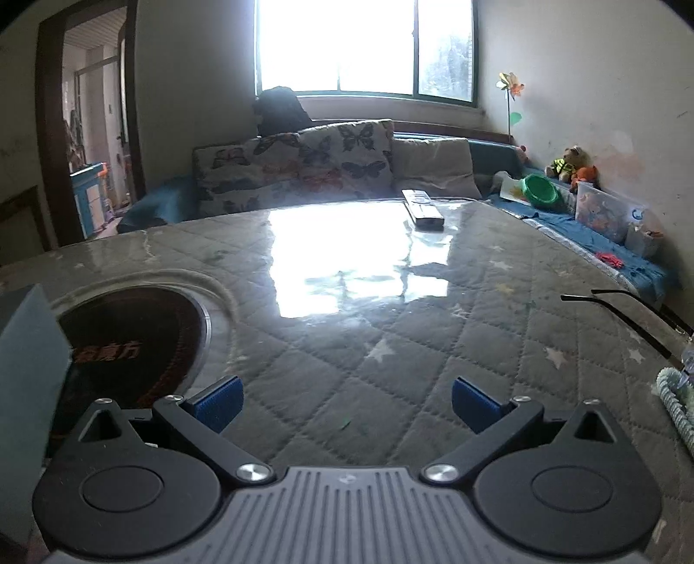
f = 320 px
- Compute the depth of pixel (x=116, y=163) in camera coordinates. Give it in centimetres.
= 282.6
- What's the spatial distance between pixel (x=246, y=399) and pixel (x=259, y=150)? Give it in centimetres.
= 169.3
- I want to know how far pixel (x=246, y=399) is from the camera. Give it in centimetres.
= 18.9
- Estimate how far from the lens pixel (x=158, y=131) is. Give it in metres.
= 1.513
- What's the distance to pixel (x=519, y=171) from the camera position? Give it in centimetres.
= 218.3
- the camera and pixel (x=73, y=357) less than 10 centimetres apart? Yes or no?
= No
